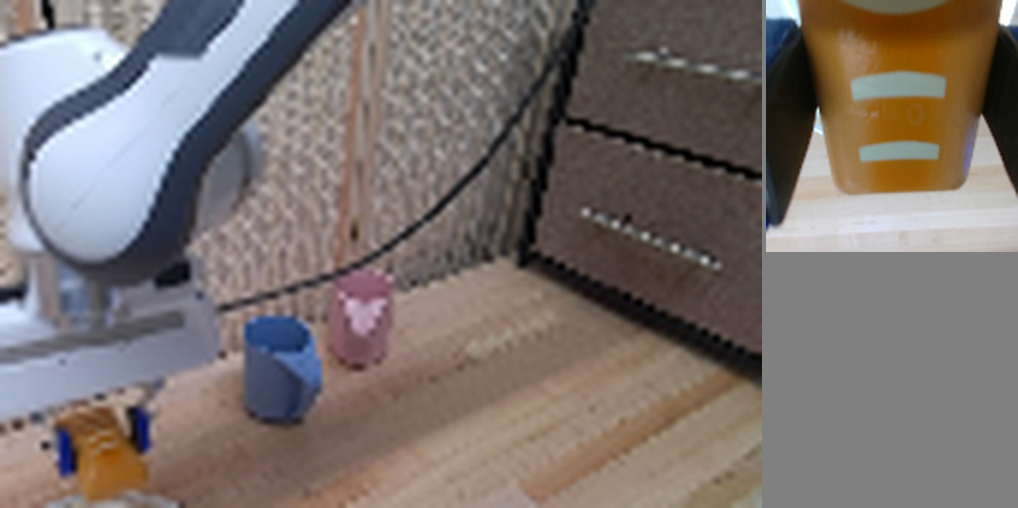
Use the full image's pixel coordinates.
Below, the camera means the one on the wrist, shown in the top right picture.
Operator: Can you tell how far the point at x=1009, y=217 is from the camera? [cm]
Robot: 33.6 cm
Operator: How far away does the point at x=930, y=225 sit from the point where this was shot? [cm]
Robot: 34.6 cm
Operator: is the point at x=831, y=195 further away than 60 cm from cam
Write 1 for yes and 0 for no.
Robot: 0
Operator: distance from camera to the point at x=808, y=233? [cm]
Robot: 35.0 cm
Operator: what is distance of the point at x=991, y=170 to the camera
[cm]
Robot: 30.7 cm
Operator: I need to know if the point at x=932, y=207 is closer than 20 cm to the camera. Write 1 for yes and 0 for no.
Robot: 0
